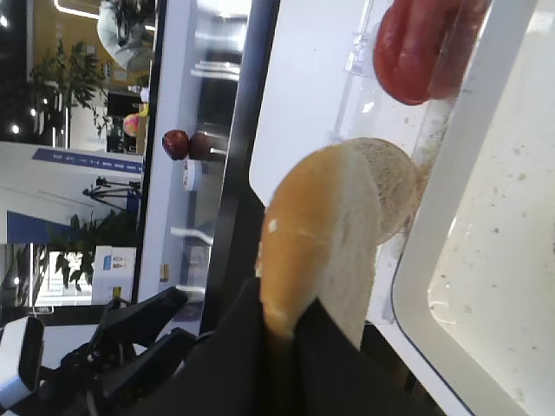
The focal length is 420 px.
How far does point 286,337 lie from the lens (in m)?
0.08

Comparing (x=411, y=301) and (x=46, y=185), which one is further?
(x=46, y=185)

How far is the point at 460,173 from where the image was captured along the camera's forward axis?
0.28m

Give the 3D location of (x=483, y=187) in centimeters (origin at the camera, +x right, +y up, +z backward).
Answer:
(12.9, 0.5, -26.9)

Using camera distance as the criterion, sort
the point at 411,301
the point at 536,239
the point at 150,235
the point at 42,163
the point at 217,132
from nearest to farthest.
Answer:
1. the point at 536,239
2. the point at 411,301
3. the point at 217,132
4. the point at 150,235
5. the point at 42,163

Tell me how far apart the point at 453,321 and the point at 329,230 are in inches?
9.07

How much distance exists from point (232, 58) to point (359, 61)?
451mm

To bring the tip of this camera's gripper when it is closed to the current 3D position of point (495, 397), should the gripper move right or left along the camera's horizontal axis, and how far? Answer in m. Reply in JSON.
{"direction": "right", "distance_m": 0.033}

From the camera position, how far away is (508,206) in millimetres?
251

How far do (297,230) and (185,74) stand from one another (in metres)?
1.40

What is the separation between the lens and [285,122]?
61.0 centimetres

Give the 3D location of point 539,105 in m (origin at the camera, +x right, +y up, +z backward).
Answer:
(0.145, 0.050, -0.238)

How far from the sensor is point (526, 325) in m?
0.23

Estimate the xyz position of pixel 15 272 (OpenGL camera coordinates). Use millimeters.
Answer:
(-2835, -832, -4575)

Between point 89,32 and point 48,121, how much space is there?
1108 millimetres

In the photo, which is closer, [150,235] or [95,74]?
[150,235]

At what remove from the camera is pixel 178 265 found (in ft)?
5.46

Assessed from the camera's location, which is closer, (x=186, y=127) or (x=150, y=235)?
(x=186, y=127)

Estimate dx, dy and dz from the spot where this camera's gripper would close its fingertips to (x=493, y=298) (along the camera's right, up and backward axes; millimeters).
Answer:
(129, -29, -137)

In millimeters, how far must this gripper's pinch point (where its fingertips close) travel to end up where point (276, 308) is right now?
34

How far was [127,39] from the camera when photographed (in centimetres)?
361.1

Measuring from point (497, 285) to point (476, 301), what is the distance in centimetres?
1.9

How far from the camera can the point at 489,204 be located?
0.26 m

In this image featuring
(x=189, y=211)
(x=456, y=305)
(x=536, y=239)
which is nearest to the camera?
(x=536, y=239)

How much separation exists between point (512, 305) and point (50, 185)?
508.4cm

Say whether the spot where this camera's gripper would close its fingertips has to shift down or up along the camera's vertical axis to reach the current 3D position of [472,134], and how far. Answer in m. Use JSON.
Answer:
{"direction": "up", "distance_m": 0.071}

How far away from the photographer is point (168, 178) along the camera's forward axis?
5.005ft
